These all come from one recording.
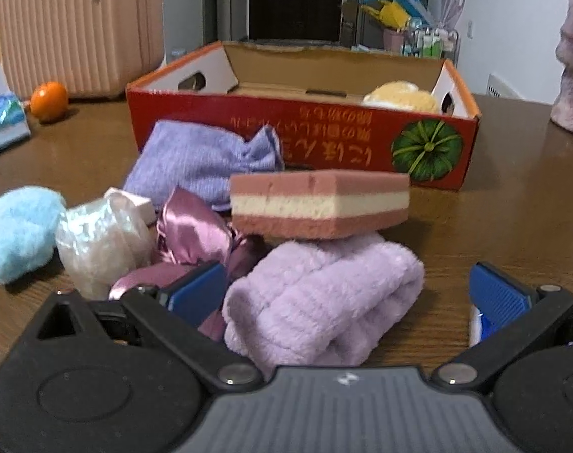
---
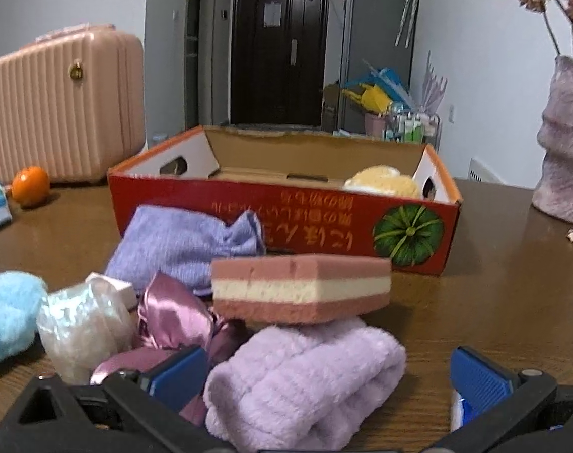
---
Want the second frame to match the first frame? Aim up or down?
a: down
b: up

a

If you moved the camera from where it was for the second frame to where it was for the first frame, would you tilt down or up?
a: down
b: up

a

